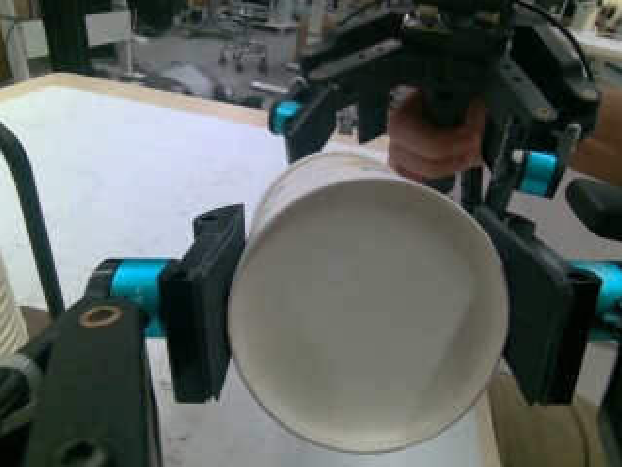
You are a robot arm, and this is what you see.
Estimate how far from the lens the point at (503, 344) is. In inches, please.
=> 3
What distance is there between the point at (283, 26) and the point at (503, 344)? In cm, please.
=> 491
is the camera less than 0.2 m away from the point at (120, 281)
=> Yes.
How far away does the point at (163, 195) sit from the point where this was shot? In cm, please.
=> 37
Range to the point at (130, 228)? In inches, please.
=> 13
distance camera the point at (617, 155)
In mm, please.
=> 290
